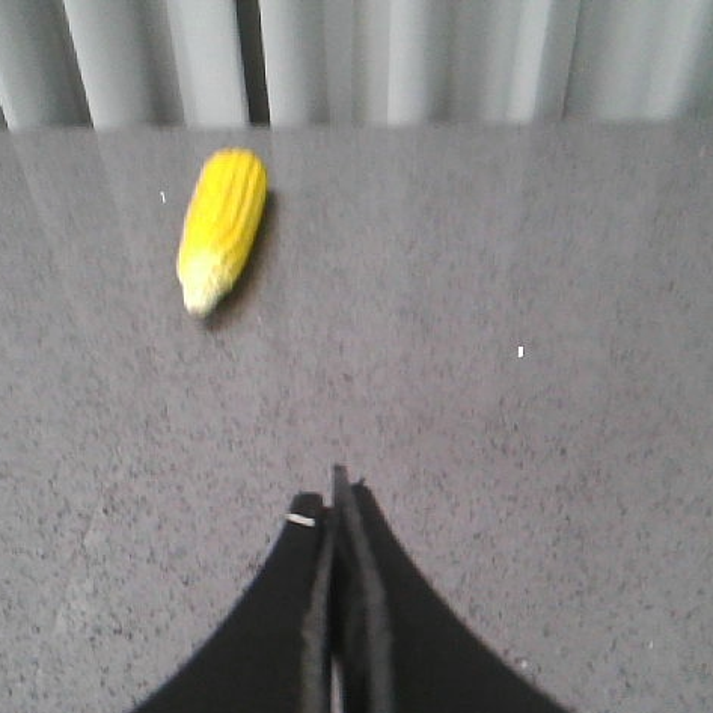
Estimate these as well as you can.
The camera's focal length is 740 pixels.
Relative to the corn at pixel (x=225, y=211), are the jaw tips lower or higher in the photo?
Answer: lower
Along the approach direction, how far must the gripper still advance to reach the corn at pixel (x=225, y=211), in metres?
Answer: 0.407 metres
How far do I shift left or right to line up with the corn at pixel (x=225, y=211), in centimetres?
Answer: left: 7.2 centimetres
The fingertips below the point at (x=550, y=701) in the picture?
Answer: no
